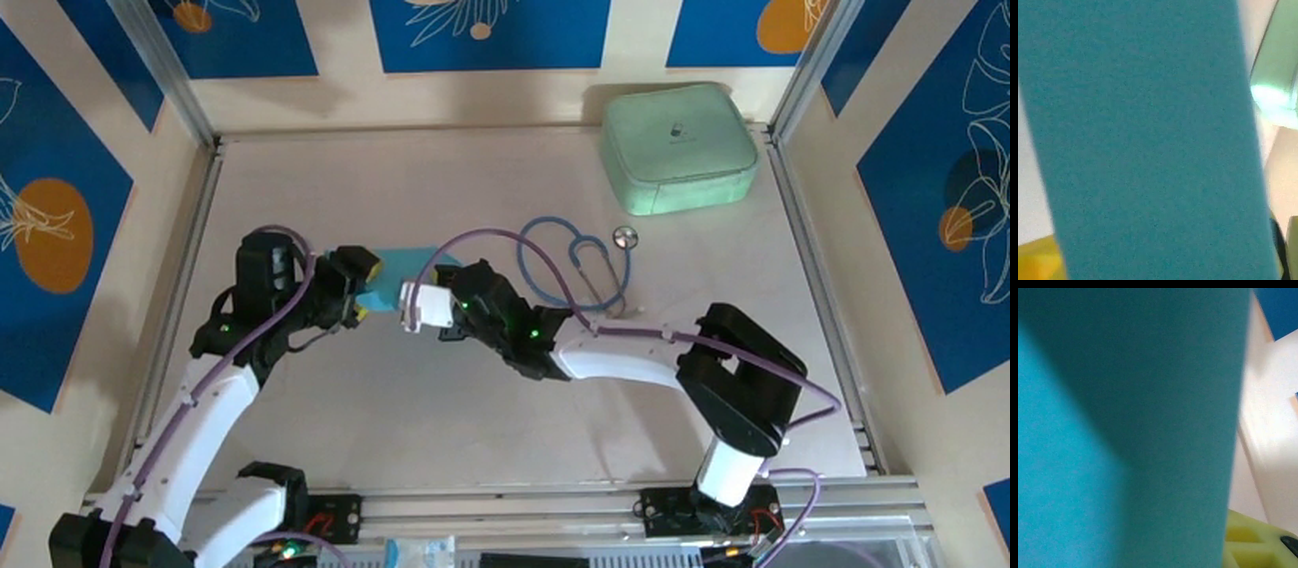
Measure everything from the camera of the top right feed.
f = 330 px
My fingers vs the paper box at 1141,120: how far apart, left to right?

1.1 centimeters to the left.

